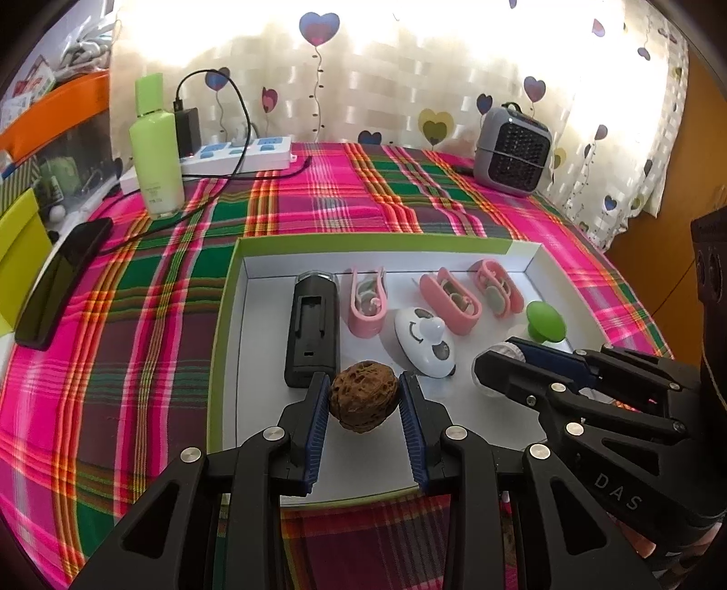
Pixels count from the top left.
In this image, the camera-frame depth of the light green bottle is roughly 15.9 cm.
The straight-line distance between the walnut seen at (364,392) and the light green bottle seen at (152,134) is 27.2 cm.
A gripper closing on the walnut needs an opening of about 2.9 cm.
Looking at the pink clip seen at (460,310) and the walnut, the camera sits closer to the walnut.
